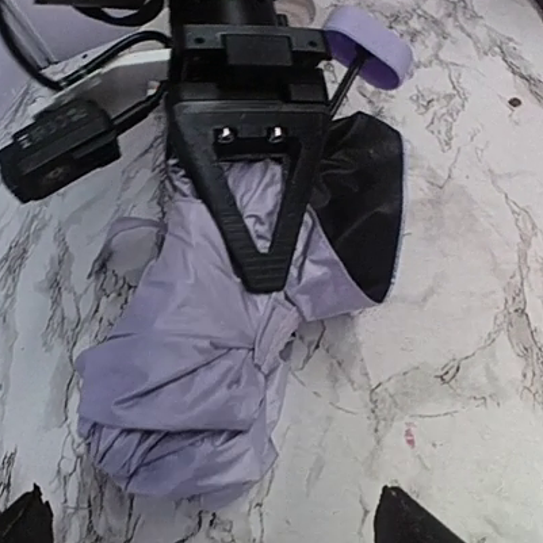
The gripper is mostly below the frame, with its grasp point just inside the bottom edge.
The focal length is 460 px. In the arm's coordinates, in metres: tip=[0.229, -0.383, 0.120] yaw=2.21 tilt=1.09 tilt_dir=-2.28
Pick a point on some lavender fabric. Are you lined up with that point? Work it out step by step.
Lavender fabric: pixel (186, 381)
Where the gripper would land, going straight down: (315, 535)
Offset right in the image ≈ -0.025 m
Offset up in the image ≈ 0.052 m
Image right, in the arm's axes = (cos(yaw), sin(yaw)) = (cos(2.21), sin(2.21)) = (-0.597, 0.803)
Image up, in the arm's axes = (-sin(yaw), cos(yaw)) = (-0.803, -0.597)
Move = offset right × image right + offset up × image up = -0.025 × (-0.597, 0.803) + 0.052 × (-0.803, -0.597) = (-0.027, -0.051) m
Goal = tip + move = (0.229, -0.383) + (-0.027, -0.051) = (0.202, -0.434) m
Length of the move = √((-0.027)² + (-0.051)²) = 0.058 m
Lined up (within 0.02 m)? 0.058 ≥ 0.02, so no
